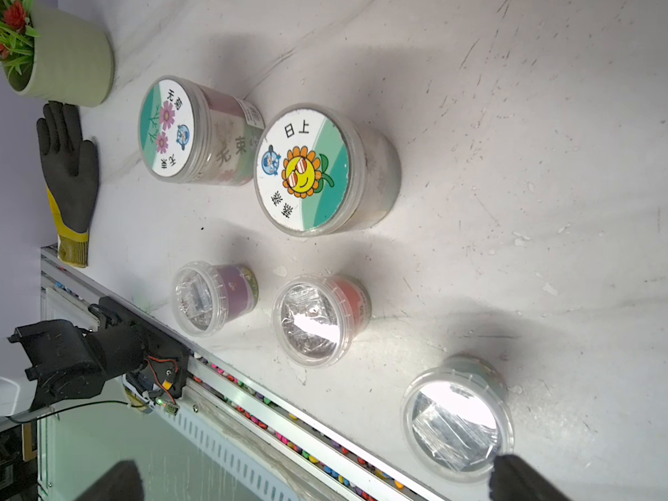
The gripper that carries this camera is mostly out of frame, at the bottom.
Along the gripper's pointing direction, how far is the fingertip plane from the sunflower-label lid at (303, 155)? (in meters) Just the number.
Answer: 0.191
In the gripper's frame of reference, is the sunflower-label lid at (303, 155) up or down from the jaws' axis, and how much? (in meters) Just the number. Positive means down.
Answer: -0.038
